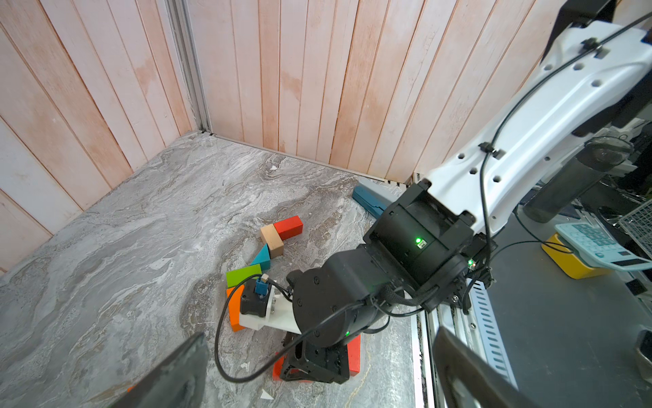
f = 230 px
Need to know: does aligning with the red block located at <288, 227> require a leftward move of the jaws?

Yes

What is the forward (approach-axis) distance from the jaw tips to the red block located at <288, 227>? Tell me briefly.

About 36.0 centimetres.

